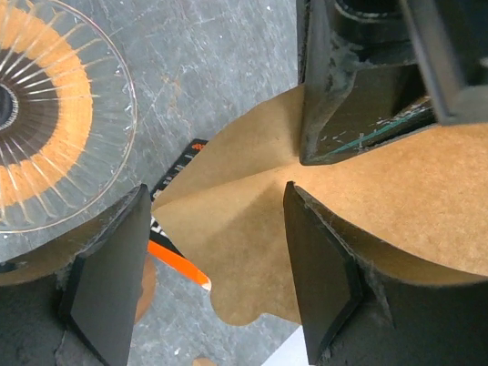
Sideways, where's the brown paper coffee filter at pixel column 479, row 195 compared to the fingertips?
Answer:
88 millimeters right.
